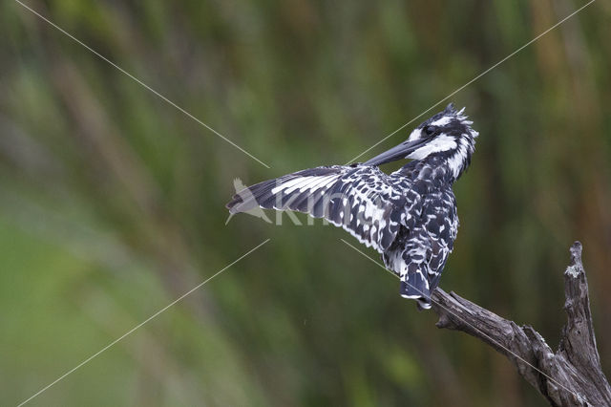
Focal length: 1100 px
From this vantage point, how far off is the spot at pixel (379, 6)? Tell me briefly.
Depth: 106.0cm.
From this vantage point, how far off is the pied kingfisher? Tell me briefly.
Depth: 90.6cm.
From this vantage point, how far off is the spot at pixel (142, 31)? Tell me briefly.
Depth: 112.2cm.
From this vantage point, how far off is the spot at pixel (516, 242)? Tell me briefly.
Depth: 104.6cm.
